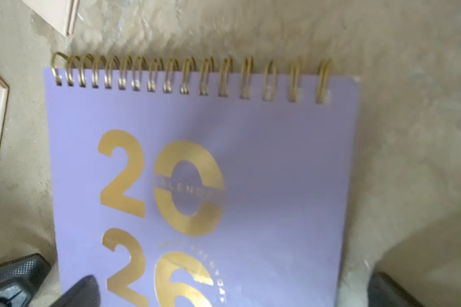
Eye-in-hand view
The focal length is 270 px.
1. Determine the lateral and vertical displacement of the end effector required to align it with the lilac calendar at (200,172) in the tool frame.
left: 0.014 meters, up: 0.023 meters
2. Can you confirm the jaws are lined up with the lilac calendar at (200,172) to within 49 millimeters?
yes
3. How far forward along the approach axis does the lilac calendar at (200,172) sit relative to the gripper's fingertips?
approx. 0.034 meters
